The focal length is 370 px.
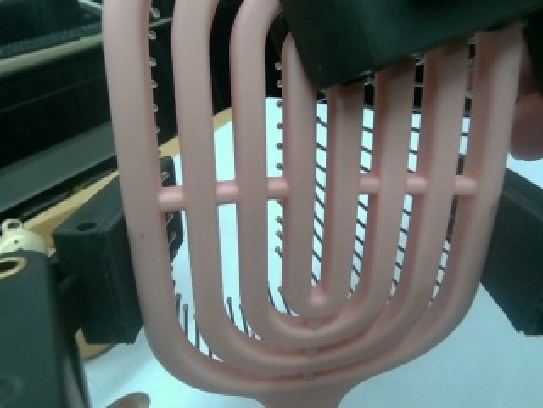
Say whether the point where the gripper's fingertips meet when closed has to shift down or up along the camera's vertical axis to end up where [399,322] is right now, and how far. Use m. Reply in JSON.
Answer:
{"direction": "down", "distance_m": 0.029}

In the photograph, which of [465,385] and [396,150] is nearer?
[396,150]

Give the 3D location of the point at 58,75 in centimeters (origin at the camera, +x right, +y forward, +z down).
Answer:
(-87.6, 157.4, -53.0)

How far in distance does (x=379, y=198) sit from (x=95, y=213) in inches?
2.16

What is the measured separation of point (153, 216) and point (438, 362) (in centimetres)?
19.9

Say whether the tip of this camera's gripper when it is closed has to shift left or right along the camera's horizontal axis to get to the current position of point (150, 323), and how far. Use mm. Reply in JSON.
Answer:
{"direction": "left", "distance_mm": 36}

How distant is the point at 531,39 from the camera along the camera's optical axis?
8.8cm

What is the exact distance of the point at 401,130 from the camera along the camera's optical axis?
6.7 centimetres

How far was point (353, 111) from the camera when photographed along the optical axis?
0.218 feet

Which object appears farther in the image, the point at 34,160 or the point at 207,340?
the point at 34,160

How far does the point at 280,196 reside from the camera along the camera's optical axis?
0.072 m

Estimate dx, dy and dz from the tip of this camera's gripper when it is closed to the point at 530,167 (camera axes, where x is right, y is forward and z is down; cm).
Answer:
(23.5, 22.7, -3.0)

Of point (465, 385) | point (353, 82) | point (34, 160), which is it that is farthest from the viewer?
point (34, 160)

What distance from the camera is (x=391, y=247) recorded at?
2.84 inches

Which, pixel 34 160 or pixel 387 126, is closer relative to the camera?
pixel 387 126

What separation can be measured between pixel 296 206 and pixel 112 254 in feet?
0.113

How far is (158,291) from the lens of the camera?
73mm

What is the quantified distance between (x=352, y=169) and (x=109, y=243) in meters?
0.046

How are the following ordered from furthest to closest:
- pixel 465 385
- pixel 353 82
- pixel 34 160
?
1. pixel 34 160
2. pixel 465 385
3. pixel 353 82

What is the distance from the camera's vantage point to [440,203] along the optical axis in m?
0.069

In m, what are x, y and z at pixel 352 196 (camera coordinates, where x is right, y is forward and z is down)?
(0.016, 0.071, -0.001)

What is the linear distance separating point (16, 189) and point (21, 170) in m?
0.078

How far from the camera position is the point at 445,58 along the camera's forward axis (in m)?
0.062

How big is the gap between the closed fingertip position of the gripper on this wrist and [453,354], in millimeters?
163

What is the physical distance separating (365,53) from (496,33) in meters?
0.026

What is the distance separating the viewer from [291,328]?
75mm

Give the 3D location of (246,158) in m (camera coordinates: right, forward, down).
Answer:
(-0.004, 0.069, -0.008)
